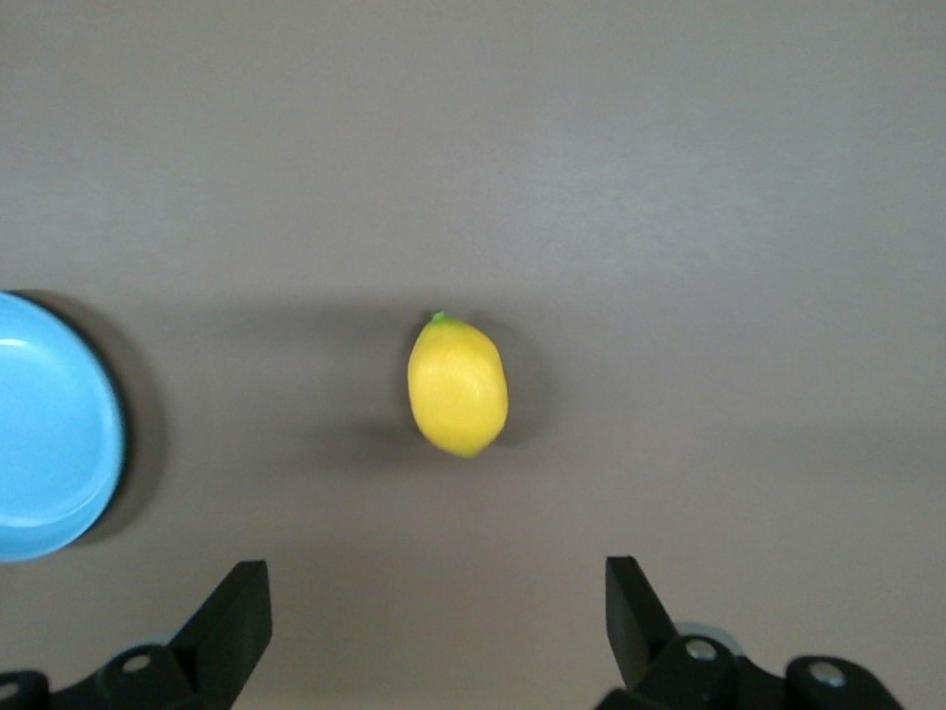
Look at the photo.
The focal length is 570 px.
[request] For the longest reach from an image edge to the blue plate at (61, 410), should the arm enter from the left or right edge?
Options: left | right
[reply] right
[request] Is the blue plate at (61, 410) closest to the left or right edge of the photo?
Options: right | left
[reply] left
